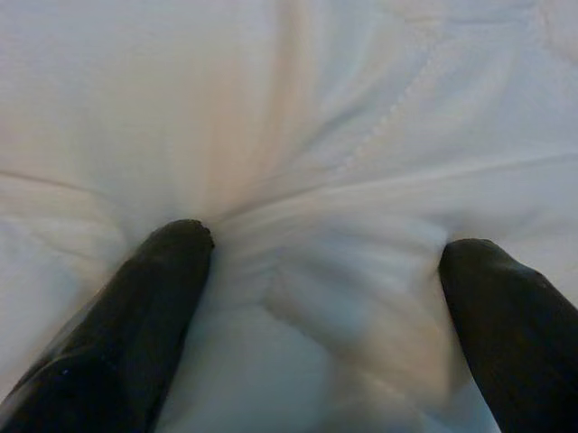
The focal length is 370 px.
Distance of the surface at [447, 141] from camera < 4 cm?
no
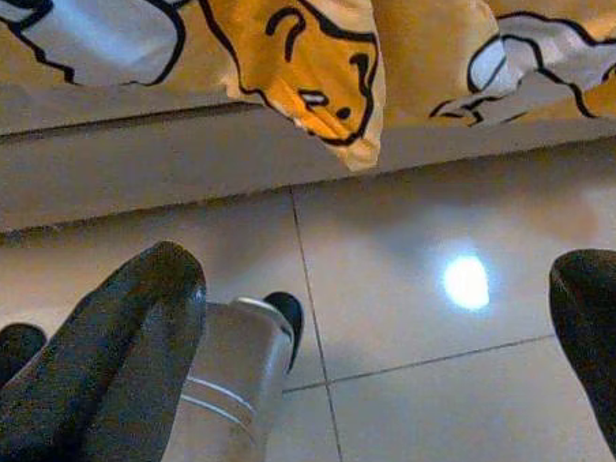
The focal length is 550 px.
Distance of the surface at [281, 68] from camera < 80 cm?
yes
